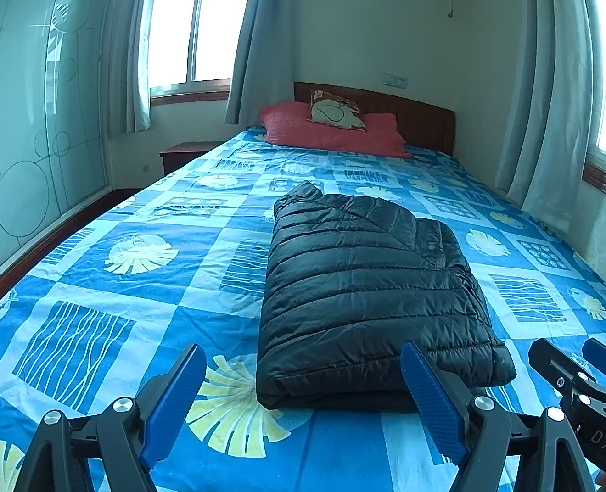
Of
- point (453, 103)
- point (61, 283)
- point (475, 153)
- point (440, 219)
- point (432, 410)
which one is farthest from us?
point (453, 103)

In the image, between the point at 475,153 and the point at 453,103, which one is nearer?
the point at 475,153

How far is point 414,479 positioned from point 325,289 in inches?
7.94

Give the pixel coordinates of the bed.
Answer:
(84, 332)

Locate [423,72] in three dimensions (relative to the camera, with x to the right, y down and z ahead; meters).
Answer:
(0.856, -1.267, 1.608)

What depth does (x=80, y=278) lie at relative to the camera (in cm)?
34.9

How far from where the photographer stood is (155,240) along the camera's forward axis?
47.0 cm

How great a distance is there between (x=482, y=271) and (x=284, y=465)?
523 millimetres

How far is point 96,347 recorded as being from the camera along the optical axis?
0.252 meters

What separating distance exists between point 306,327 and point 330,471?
0.131 m

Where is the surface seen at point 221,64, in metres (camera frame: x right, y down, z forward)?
(-0.624, -1.429, 1.794)

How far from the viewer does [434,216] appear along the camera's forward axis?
713 mm

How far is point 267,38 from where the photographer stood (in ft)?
4.820

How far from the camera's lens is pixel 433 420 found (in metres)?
0.072

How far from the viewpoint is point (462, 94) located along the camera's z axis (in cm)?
155.9

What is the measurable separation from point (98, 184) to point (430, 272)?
258.2cm

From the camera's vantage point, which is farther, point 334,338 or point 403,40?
point 403,40

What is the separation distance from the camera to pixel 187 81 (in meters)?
1.841
